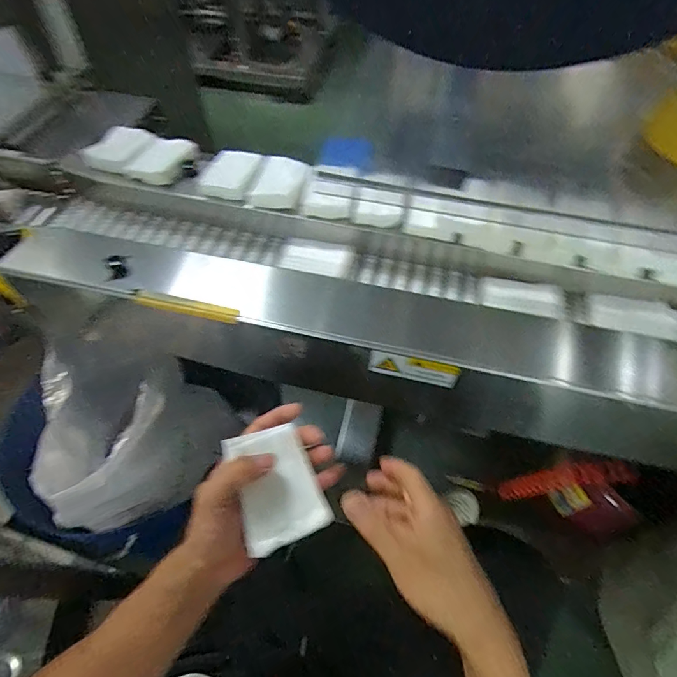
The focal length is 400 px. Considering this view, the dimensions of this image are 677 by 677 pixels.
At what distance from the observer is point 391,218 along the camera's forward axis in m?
0.597

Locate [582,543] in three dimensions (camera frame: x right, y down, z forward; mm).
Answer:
(648, 544, 1063)

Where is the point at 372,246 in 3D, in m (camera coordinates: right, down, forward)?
(0.055, -0.148, 0.642)

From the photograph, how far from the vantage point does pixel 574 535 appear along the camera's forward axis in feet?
3.554

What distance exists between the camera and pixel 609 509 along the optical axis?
101.6cm

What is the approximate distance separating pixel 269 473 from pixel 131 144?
62.9 centimetres

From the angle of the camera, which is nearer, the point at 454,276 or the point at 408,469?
the point at 408,469

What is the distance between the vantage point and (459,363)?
18.80 inches

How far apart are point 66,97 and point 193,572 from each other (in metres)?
1.053

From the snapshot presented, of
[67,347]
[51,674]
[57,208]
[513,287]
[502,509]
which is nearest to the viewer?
[51,674]

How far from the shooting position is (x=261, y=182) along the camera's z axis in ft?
2.033

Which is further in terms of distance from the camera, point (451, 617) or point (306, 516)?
point (306, 516)

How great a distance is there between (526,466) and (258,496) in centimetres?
102.7

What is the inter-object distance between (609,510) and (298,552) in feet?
2.869

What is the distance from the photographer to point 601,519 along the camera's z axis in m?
1.036

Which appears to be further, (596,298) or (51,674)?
(596,298)

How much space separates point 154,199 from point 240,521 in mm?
557

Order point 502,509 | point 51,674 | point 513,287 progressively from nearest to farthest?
point 51,674 → point 513,287 → point 502,509

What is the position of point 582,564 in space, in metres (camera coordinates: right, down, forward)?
(0.635, 0.589, 1.043)

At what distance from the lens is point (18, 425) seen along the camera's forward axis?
3.034 ft

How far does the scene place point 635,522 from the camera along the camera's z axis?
969 mm

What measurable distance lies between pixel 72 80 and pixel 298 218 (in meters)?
0.665

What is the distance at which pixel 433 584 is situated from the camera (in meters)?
0.310
